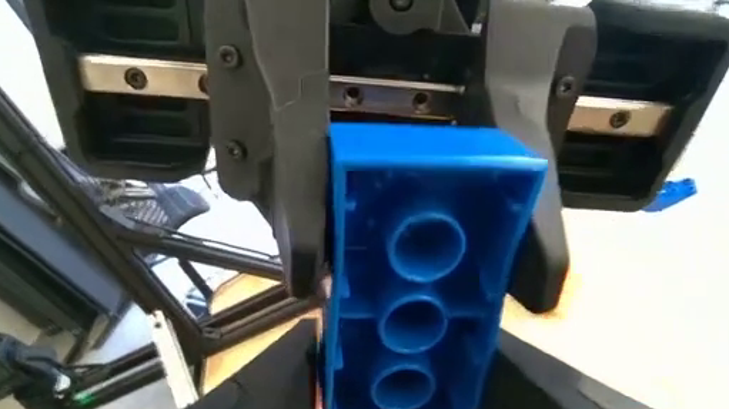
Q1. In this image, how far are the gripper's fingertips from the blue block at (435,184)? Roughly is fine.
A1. 5 centimetres

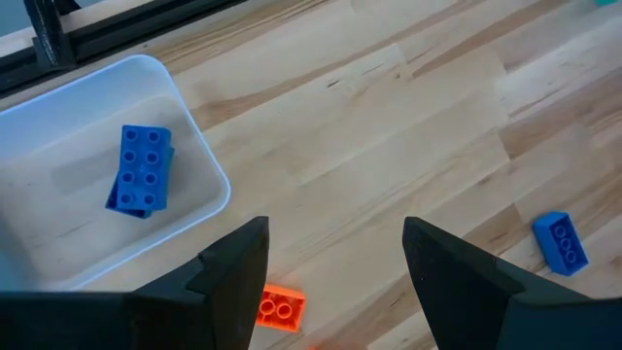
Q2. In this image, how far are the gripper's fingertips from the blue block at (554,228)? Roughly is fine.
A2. 35 centimetres

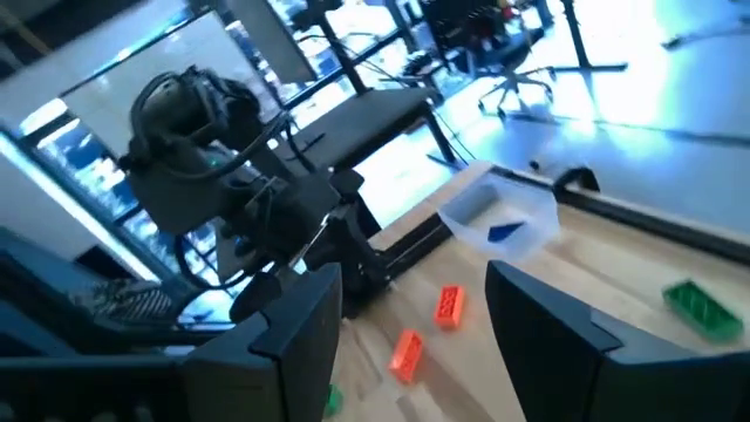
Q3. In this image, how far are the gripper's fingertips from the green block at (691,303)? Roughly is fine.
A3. 44 centimetres

